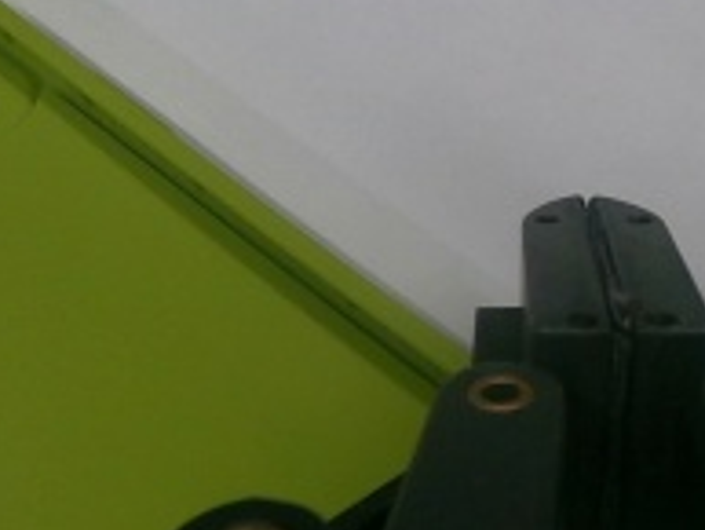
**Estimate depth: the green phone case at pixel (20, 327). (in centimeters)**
13.0cm

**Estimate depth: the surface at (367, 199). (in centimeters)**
13.5cm

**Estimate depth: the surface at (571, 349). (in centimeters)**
6.4cm

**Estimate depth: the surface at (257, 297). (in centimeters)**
12.7cm

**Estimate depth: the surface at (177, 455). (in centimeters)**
11.7cm

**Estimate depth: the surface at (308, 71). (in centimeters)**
15.0cm

